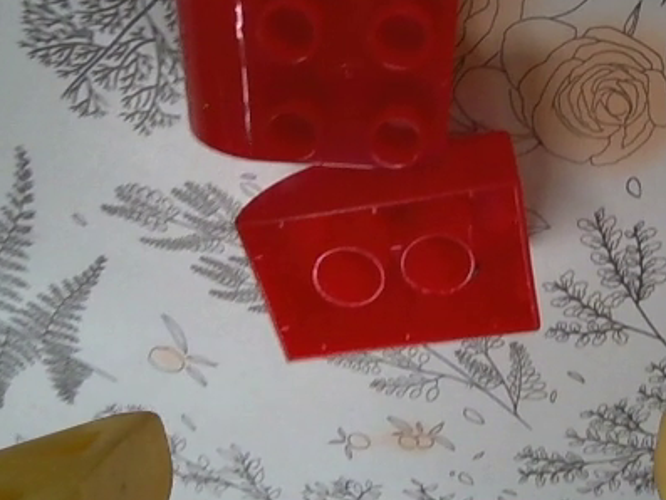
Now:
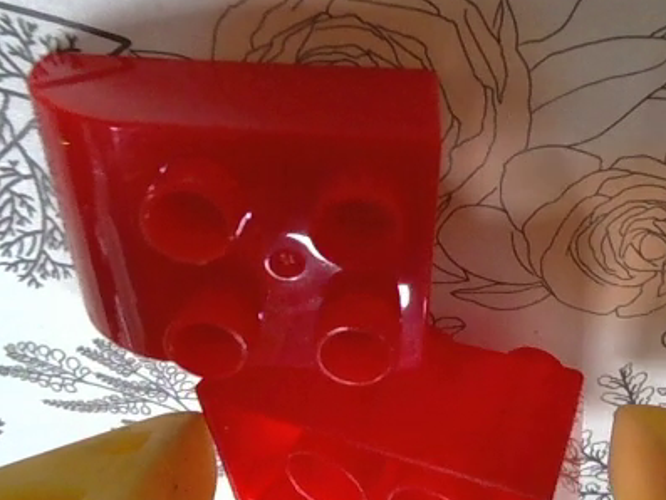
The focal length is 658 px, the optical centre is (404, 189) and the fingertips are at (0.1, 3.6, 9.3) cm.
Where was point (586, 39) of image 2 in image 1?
out of view
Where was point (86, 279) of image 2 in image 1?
[198, 97]
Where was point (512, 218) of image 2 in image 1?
[510, 78]
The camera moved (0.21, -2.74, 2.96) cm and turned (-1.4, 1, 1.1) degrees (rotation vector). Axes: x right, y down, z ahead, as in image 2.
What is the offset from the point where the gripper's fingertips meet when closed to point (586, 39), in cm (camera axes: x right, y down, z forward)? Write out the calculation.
In image 1: out of view, so can't triangulate
Estimated depth ≈ 7.7 cm
Right of the camera = (x - centre x) × depth / focal length = (586 - 404) × 7.7 / 658 = 2.1 cm
Down from the camera = (y - centre y) × depth / focal length = (39 - 189) × 7.7 / 658 = -1.8 cm
From the fingertips = (right, down, depth) - fingertips = (2.1, -1.8, 7.7) - (0.1, 3.6, 9.3) = (2.0, -5.4, -1.6) cm
Between the fingers? no
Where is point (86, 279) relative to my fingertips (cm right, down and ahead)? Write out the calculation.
In image 1: (198, 97)
Lens distortion: small
Corrected for the turn = (198, 97) rotated by (1.4, -1, -1.1) degrees = (183, 84)
Parallax in y = 84 - 279 = -195 px
Pixels from centre = 84 - 189 = -105 px
Depth = (focal length × move down - pixels from centre × move ahead) / parallax = (658 × (-2.74) - (-105) × 2.96) / (-195) = (-1802.92 - (-310.8)) / (-195) = -1492.12 / (-195) = 7.7 cm
Right of the camera = (x - centre x) × depth / focal length = (86 - 404) × 7.7 / 658 = -3.7 cm
Down from the camera = (y - centre y) × depth / focal length = (279 - 189) × 7.7 / 658 = 1.1 cm
From the fingertips = (right, down, depth) - fingertips = (-3.7, 1.1, 7.7) - (0.1, 3.6, 9.3) = (-3.8, -2.5, -1.6) cm
Between the fingers? no
